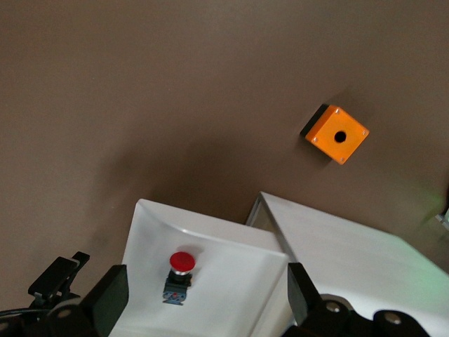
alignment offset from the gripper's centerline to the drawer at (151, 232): Left 9.9 cm, down 6.2 cm
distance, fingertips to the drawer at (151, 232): 26.4 cm
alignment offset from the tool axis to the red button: Left 5.3 cm, down 11.5 cm
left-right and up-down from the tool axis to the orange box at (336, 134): Right 21.0 cm, up 8.5 cm
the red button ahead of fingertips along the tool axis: 22.5 cm
